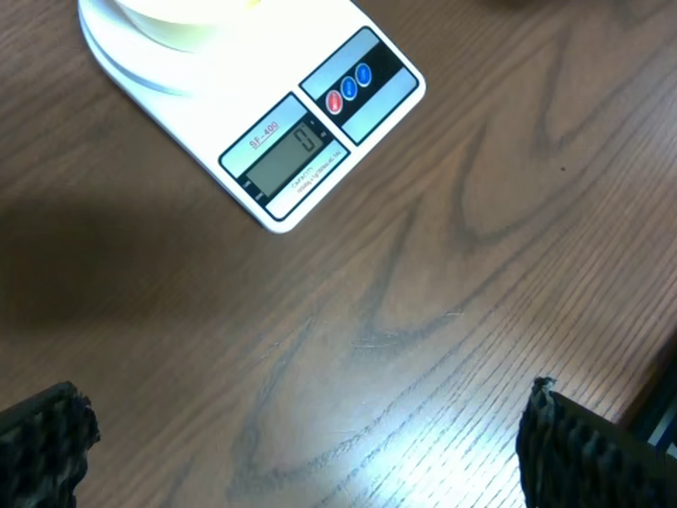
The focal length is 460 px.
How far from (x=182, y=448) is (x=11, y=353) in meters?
0.114

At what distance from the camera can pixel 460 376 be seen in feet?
0.980

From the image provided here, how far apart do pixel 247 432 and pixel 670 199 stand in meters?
0.343

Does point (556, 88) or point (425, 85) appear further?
point (556, 88)

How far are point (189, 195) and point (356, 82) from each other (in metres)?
0.131

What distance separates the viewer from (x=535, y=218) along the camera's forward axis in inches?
12.94

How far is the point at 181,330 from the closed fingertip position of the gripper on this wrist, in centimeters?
19.9

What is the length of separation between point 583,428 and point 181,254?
0.246 metres

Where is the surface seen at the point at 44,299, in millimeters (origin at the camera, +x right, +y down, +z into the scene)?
(-176, 27, 262)

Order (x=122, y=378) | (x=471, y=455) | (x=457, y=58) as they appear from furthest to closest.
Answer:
1. (x=457, y=58)
2. (x=471, y=455)
3. (x=122, y=378)

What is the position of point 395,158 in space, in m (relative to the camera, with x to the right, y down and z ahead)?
(0.039, -0.065, 0.318)

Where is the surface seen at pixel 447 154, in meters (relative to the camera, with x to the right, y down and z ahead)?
(0.076, -0.070, 0.326)

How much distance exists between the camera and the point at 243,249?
28.9 centimetres

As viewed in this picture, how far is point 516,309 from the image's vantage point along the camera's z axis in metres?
0.314

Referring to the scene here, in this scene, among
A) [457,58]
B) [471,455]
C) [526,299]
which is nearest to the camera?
[471,455]

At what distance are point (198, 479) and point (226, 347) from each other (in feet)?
0.250

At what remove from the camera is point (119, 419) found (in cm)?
25.8

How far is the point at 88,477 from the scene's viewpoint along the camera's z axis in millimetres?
249

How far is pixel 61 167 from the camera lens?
278mm

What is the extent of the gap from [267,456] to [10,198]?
0.223 m

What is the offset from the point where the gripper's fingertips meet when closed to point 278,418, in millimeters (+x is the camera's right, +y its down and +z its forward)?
(-29, 65, 179)

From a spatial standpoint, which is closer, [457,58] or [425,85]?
[425,85]

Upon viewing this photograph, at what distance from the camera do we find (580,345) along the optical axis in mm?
317

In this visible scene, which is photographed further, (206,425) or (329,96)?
(329,96)

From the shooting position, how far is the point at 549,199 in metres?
0.333

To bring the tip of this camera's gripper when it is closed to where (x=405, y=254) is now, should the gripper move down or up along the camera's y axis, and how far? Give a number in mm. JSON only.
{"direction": "up", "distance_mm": 33}

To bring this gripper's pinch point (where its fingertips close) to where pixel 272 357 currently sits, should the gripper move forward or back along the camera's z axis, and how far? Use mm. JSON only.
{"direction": "forward", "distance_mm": 185}
